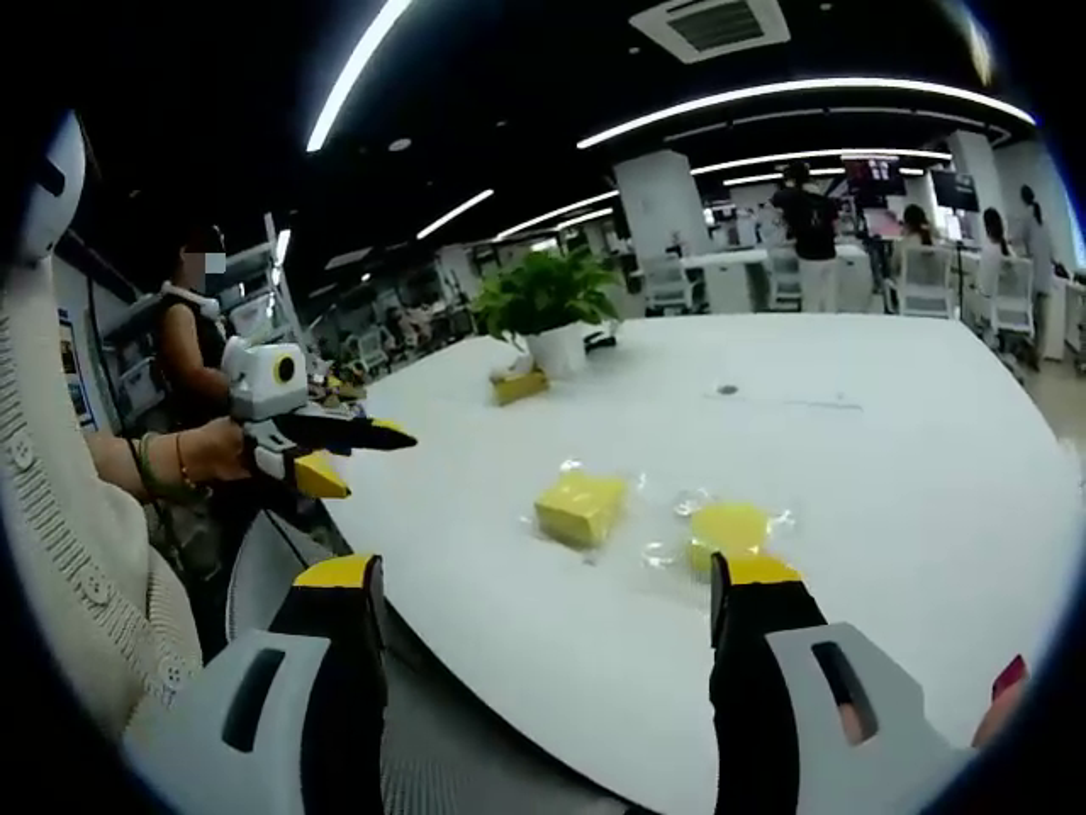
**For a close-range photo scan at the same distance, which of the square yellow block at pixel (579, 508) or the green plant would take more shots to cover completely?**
the green plant

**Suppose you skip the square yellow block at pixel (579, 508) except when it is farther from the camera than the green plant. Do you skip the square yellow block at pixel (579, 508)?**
yes

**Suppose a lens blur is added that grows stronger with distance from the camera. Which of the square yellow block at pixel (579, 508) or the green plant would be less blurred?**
the square yellow block

